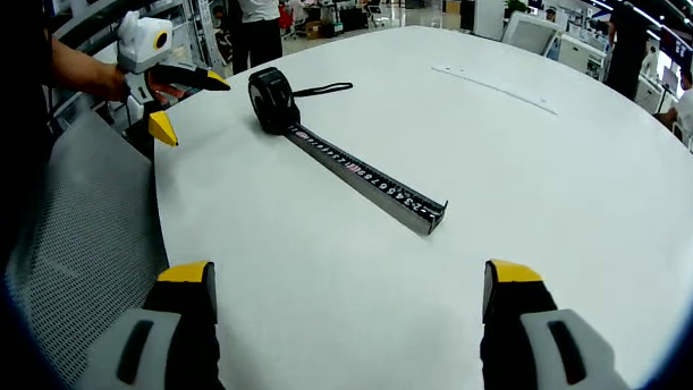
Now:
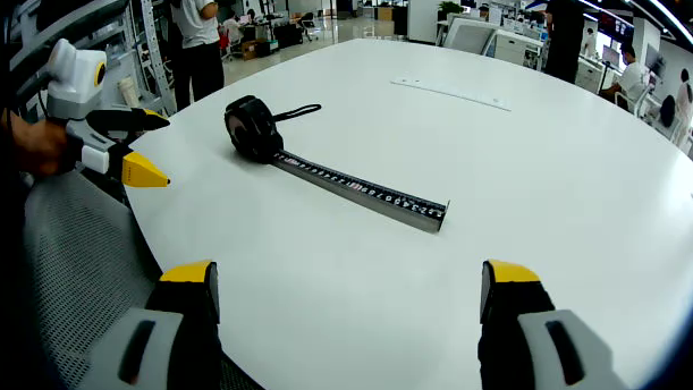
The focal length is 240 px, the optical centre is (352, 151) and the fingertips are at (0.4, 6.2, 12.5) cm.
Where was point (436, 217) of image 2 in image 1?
[427, 217]
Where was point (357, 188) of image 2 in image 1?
[355, 170]
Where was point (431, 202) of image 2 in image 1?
[428, 199]
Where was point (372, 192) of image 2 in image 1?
[368, 176]
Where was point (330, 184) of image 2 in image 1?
[331, 162]
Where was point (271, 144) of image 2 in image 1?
[287, 116]
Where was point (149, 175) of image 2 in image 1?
[163, 134]
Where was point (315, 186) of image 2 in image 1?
[318, 163]
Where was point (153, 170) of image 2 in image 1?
[167, 131]
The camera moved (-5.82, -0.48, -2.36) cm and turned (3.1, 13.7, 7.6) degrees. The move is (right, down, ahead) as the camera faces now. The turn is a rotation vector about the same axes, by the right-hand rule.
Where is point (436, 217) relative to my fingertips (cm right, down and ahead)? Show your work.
Same point in image 1: (427, 217)
Lens distortion: small
With the camera's turn undone = (427, 217) rotated by (-3.1, -13.7, -7.6) degrees = (377, 221)
Parallax in x = 377 - 436 = -59 px
Pixels from centre = 377 - 352 = 25 px
Depth = (focal length · move right - pixels from centre · move ahead) / parallax = (240 · (-5.82) - 25 · (-2.36)) / (-59) = (-1396.8 - (-59)) / (-59) = -1337.8 / (-59) = 22.7 cm
Right of the camera ≈ 8.5 cm
Down from the camera ≈ 6.7 cm
From the fingertips = (right, down, depth) - fingertips = (8.5, 6.7, 22.7) - (0.4, 6.2, 12.5) = (8.1, 0.5, 10.2) cm
Is that point where the fingertips would close? no
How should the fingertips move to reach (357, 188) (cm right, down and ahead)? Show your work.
Same point in image 1: (355, 170)
Lens distortion: small
With the camera's turn undone = (355, 170) rotated by (-3.1, -13.7, -7.6) degrees = (300, 187)
Parallax in x = 300 - 357 = -57 px
Pixels from centre = 300 - 352 = -52 px
Depth = (focal length · move right - pixels from centre · move ahead) / parallax = (240 · (-5.82) - (-52) · (-2.36)) / (-57) = (-1396.8 - 122.72) / (-57) = -1519.52 / (-57) = 26.7 cm
Right of the camera = (x - centre x) · depth / focal length = (357 - 352) · 26.7 / 240 = 0.6 cm
Down from the camera = (y - centre y) · depth / focal length = (188 - 151) · 26.7 / 240 = 4.1 cm
From the fingertips = (right, down, depth) - fingertips = (0.6, 4.1, 26.7) - (0.4, 6.2, 12.5) = (0.2, -2.1, 14.2) cm
Is that point where the fingertips would close? no
